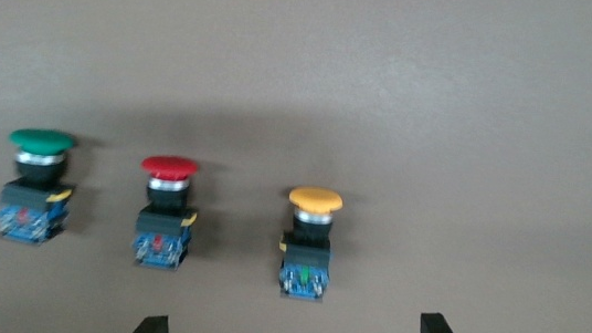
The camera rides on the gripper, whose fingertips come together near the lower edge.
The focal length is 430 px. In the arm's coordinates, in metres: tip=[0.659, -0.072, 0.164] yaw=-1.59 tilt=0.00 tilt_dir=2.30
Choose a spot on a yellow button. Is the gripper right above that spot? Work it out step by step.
Yellow button: at (316, 200)
Where the gripper would land: (306, 224)
Error right in the picture ≈ 0.008 m
Error up in the picture ≈ 0.017 m
Picture right, in the arm's axes = (cos(yaw), sin(yaw)) = (cos(-1.59), sin(-1.59)) = (-0.019, -1.000)
Picture up, in the arm's axes = (-sin(yaw), cos(yaw)) = (1.000, -0.019)
Move = error right * picture right + error up * picture up = 0.008 * (-0.019, -1.000) + 0.017 * (1.000, -0.019) = (0.017, -0.008) m
Target = tip + move = (0.659, -0.072) + (0.017, -0.008) = (0.676, -0.080) m
Length of the move = sqrt(0.017^2 + (-0.008)^2) = 0.019 m
Lined up (within 0.02 m)? 0.019 < 0.02, so yes
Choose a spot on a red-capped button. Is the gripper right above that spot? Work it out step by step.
Red-capped button: at (164, 167)
Where the gripper would land: (306, 224)
Error right in the picture ≈ -0.101 m
Error up in the picture ≈ 0.042 m
Picture right, in the arm's axes = (cos(yaw), sin(yaw)) = (cos(-1.59), sin(-1.59)) = (-0.019, -1.000)
Picture up, in the arm's axes = (-sin(yaw), cos(yaw)) = (1.000, -0.019)
Move = error right * picture right + error up * picture up = -0.101 * (-0.019, -1.000) + 0.042 * (1.000, -0.019) = (0.044, 0.100) m
Target = tip + move = (0.659, -0.072) + (0.044, 0.100) = (0.703, 0.028) m
Length of the move = sqrt(0.044^2 + 0.100^2) = 0.109 m
Lined up (within 0.02 m)? 0.109 >= 0.02, so no
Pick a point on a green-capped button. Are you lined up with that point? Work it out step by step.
Green-capped button: at (34, 142)
Where the gripper would land: (306, 224)
Error right in the picture ≈ -0.188 m
Error up in the picture ≈ 0.061 m
Picture right, in the arm's axes = (cos(yaw), sin(yaw)) = (cos(-1.59), sin(-1.59)) = (-0.019, -1.000)
Picture up, in the arm's axes = (-sin(yaw), cos(yaw)) = (1.000, -0.019)
Move = error right * picture right + error up * picture up = -0.188 * (-0.019, -1.000) + 0.061 * (1.000, -0.019) = (0.065, 0.187) m
Target = tip + move = (0.659, -0.072) + (0.065, 0.187) = (0.724, 0.115) m
Length of the move = sqrt(0.065^2 + 0.187^2) = 0.198 m
Lined up (within 0.02 m)? 0.198 >= 0.02, so no
